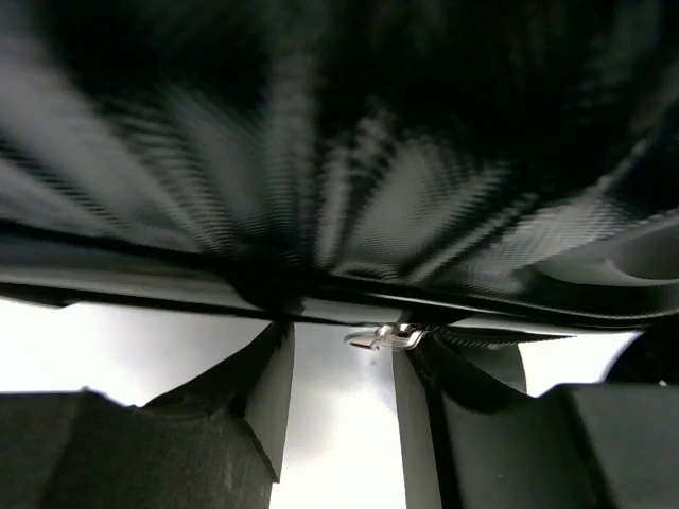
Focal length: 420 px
Prompt: How far back from the lens is the surface at column 437, row 468 in millimetres?
Response: approximately 71 mm

Prompt: Is it more than 310 mm from the camera to the surface at column 320, row 352?
Response: nope

Prompt: How far from the camera would you say the surface at column 328, row 421 is in millimetres?
Response: approximately 224 mm

Prompt: Along the viewing direction, how far away is the surface at column 36, row 340 in millimetres?
Response: approximately 219 mm

Prompt: How far is the surface at column 368, row 420 from where the picture was taken in millimetres?
Response: approximately 225 mm

